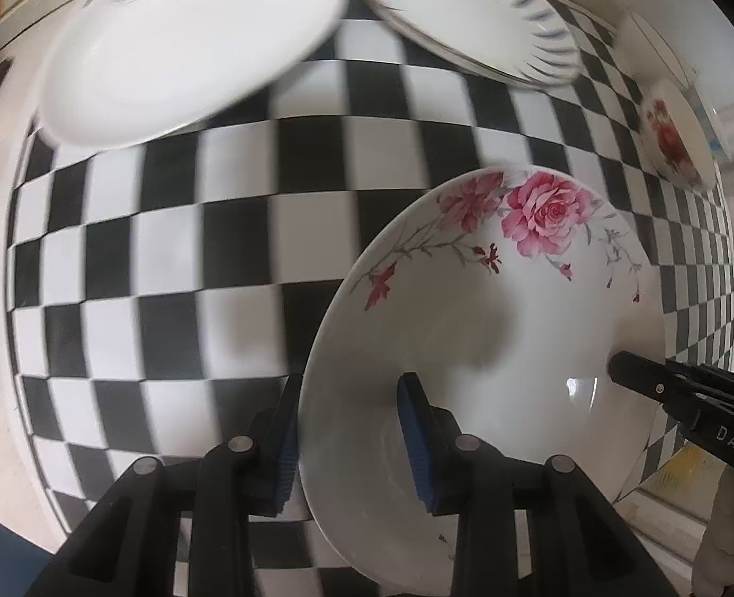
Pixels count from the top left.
Can you estimate how far the rose bowl at pixel 497,318 is from the checkered table at pixel 179,265 in cm? Answer in a sentence.
The real-world distance between the checkered table at pixel 179,265 and the rose bowl at pixel 497,318 is approximately 16.6 cm.
So is pixel 429,119 further from the camera than 20 cm, would you say? Return a boolean.
false
What is the distance between the camera and the rose bowl at pixel 497,318 in cm? Answer in a sentence.
The camera's distance to the rose bowl at pixel 497,318 comes out to 16.9 cm.
which is deeper the checkered table at pixel 179,265 or pixel 491,275
Answer in a sentence.
Between the checkered table at pixel 179,265 and pixel 491,275, the more distant from the lens is pixel 491,275.
what depth is pixel 414,182 at
Measure in cm. Tell me briefly.
The depth at pixel 414,182 is 16.0 cm.
What distance is pixel 504,314 from the camera at in cm? Tell me briefly.
Measured from the camera, pixel 504,314 is 16.9 cm away.
Give the depth of pixel 110,459 relative to the camera. Measure in cm. Tell me briefly.
Pixel 110,459 lies at roughly 12.5 cm from the camera.
